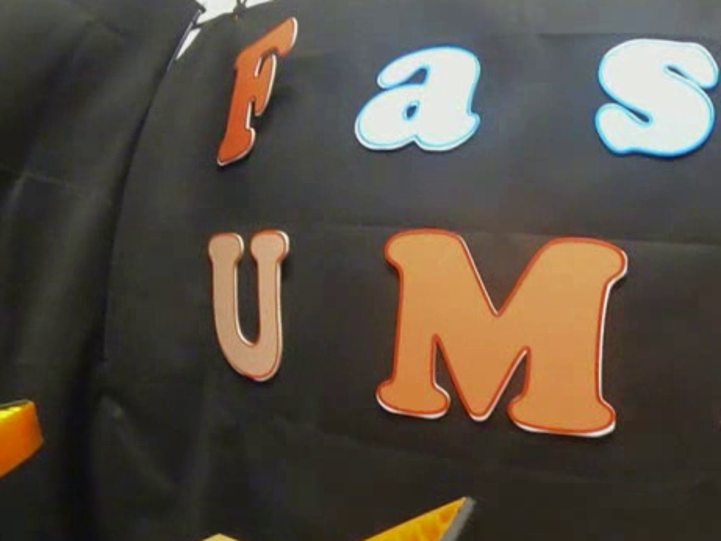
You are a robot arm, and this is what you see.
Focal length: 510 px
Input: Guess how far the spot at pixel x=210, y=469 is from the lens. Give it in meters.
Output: 0.889
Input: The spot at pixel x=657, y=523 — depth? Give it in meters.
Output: 0.524
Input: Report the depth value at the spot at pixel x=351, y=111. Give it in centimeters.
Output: 81.9
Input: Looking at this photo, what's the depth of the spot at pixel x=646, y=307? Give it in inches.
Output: 22.5
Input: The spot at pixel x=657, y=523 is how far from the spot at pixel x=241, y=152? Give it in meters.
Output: 0.981
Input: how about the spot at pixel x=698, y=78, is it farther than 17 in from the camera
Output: Yes.
